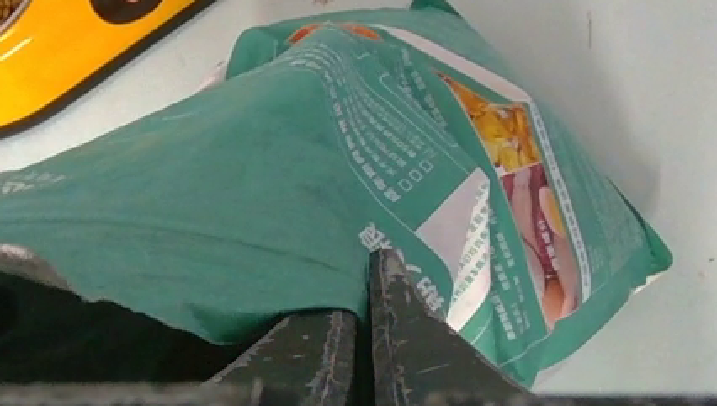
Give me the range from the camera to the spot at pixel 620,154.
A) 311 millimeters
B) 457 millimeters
B) 457 millimeters
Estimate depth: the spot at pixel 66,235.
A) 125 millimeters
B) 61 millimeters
A) 125 millimeters
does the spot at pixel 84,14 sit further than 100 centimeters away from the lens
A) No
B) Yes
A) No
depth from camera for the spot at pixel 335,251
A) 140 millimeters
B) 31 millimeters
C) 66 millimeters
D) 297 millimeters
A) 140 millimeters
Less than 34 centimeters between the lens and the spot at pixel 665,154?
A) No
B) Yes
A) No
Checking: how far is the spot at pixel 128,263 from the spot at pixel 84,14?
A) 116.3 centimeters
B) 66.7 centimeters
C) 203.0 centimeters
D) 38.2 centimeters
D) 38.2 centimeters
